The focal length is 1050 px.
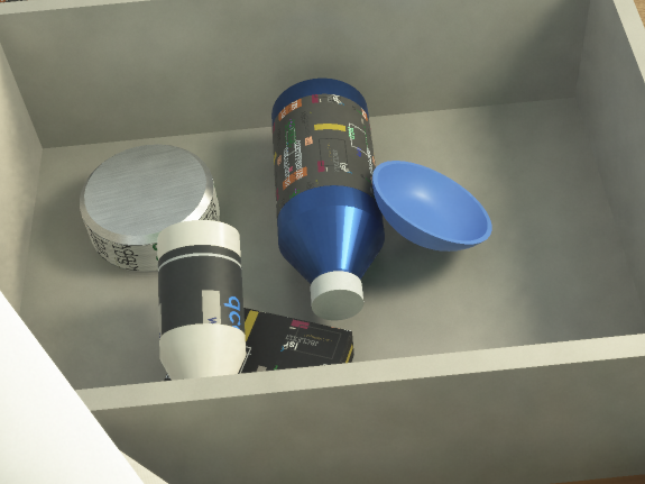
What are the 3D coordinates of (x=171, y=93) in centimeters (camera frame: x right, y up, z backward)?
(-10.2, 10.0, -71.1)

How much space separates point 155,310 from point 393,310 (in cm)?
14.6

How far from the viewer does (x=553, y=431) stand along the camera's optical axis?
0.51 metres

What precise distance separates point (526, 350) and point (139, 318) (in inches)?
10.51

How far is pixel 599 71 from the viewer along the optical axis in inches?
26.22

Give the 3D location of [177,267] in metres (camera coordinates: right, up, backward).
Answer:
(-0.077, -0.014, -0.563)

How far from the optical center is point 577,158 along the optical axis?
70.0 cm

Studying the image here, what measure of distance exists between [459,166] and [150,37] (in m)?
0.22

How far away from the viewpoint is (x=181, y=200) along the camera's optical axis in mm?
655

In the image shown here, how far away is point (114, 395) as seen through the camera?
1.549 ft

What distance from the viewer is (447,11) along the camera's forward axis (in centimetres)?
67.2

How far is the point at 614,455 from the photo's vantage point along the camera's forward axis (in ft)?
1.76

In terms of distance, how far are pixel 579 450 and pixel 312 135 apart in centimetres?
24.6

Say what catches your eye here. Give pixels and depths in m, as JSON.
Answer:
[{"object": "can", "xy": [145, 201], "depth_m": 0.656}, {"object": "bottle", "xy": [200, 300], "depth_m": 0.553}]

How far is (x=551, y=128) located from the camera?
28.34 inches
